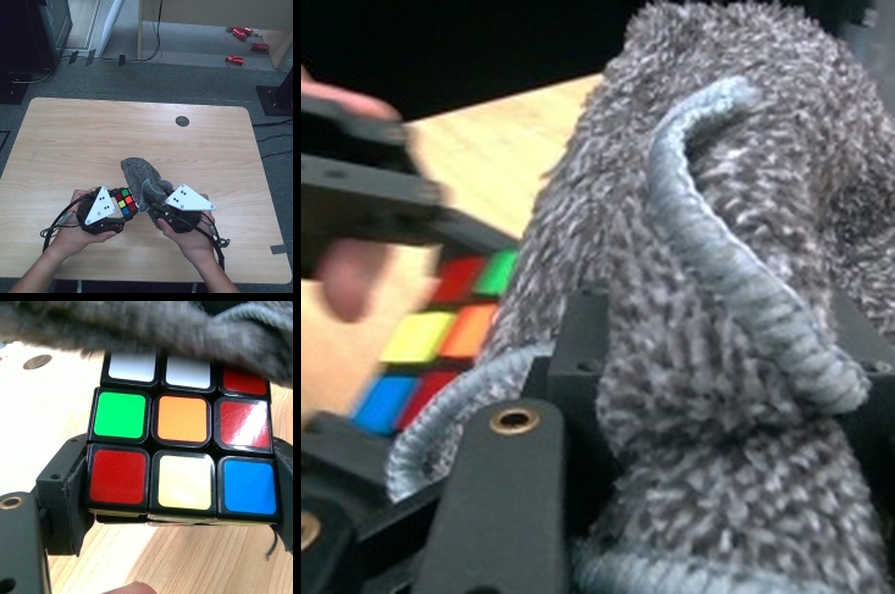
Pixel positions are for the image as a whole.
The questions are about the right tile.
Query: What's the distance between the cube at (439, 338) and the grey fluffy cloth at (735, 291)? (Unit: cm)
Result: Approximately 9.0 cm.
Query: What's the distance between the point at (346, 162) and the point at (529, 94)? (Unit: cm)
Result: Approximately 42.5 cm.
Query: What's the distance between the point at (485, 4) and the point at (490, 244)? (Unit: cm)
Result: Approximately 95.4 cm.
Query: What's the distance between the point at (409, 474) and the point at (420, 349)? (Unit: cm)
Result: Approximately 5.2 cm.
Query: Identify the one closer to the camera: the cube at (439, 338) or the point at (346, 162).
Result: Looks like the cube at (439, 338).
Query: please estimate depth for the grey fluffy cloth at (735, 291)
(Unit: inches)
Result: Its depth is about 2.7 in.
